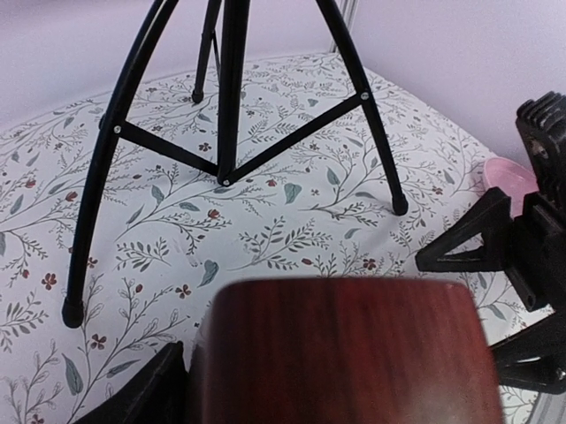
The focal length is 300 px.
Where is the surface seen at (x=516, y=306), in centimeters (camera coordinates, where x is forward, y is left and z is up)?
(26.3, -27.4, -11.4)

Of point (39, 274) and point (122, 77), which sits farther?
point (39, 274)

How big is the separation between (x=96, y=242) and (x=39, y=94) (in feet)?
1.114

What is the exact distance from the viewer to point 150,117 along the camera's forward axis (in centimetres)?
39.5

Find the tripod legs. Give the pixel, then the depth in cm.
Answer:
(232, 88), 22.8 cm

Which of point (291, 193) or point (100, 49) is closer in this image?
point (291, 193)

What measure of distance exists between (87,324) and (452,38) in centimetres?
76.6

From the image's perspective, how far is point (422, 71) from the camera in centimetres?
60.1

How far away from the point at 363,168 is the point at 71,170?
0.370 m

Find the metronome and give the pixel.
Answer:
[345, 353]

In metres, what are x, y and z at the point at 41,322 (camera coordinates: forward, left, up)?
(0.185, 0.200, -0.096)

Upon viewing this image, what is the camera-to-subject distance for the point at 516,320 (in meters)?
0.250

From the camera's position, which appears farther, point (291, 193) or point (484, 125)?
point (484, 125)

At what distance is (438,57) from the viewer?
556 millimetres

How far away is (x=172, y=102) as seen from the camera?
1.403 feet

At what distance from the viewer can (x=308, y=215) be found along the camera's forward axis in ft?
1.022

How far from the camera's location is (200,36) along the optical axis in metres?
0.503

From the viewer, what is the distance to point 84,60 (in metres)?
0.389

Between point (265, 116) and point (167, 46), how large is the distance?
9.92 inches
